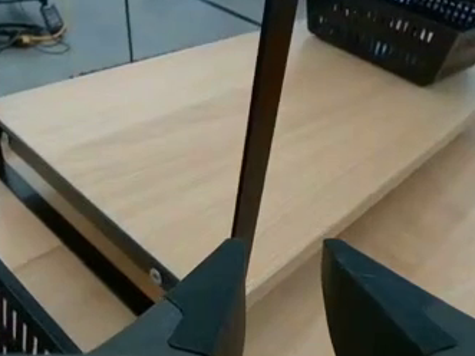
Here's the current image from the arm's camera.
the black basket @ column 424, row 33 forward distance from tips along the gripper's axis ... 26.9 cm
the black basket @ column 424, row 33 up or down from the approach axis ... Up
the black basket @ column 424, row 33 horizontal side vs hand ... Right
